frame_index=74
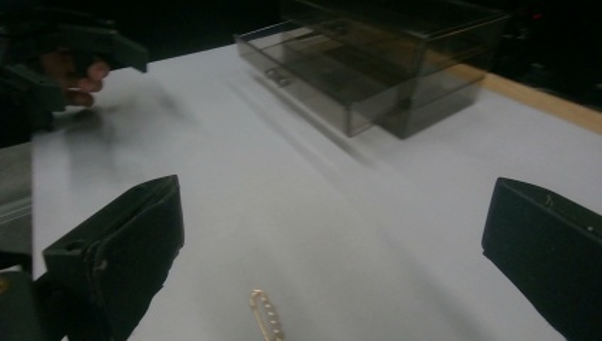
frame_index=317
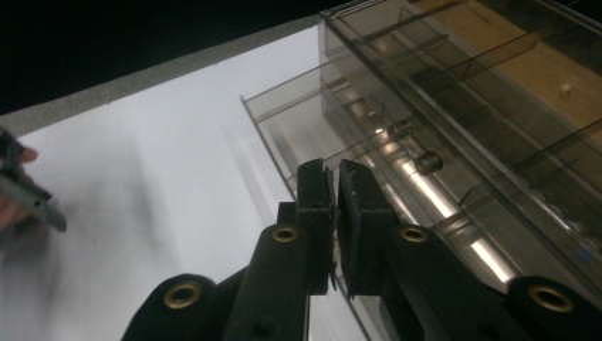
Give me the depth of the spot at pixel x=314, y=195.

8.4 centimetres, roughly.

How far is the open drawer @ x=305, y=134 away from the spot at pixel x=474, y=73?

Around 14.3 centimetres, point to point.

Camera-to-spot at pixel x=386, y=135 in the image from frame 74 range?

Roughly 33.1 centimetres from the viewpoint.

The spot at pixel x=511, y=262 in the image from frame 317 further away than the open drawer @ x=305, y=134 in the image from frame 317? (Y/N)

N

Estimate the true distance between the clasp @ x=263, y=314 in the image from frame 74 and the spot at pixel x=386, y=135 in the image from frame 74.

Estimated: 22.1 centimetres.

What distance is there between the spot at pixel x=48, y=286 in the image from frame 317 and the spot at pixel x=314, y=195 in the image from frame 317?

Roughly 25.6 centimetres.

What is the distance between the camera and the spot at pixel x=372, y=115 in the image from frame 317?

20.6 centimetres, roughly.

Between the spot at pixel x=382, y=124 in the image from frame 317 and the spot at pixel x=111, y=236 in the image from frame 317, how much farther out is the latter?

The gap is 5.1 centimetres.

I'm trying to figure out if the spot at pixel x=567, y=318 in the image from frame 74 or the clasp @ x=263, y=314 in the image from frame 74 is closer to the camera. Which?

the spot at pixel x=567, y=318 in the image from frame 74

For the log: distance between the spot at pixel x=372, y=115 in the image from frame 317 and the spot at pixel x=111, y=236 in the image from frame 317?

It's about 22.5 centimetres.

